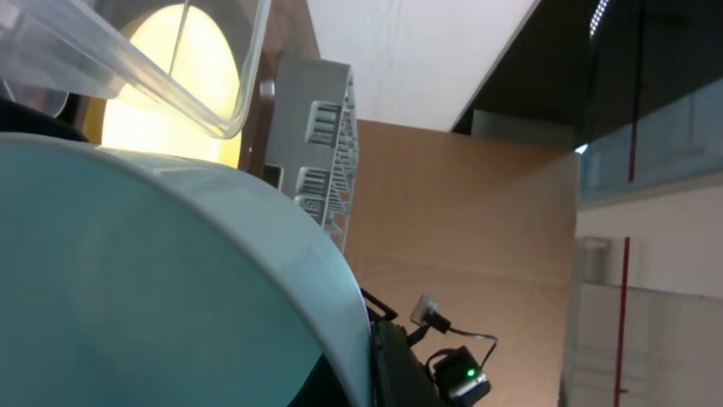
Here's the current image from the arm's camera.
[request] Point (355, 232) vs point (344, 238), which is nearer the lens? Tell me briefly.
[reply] Point (344, 238) is closer to the camera.
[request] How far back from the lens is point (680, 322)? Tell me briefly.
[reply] I'd say 203.8cm.
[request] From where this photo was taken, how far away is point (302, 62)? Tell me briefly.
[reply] I'd say 53.3cm.
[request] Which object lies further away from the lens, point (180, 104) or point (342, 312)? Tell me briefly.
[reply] Probably point (180, 104).
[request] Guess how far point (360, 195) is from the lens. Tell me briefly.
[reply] 115.3cm from the camera.
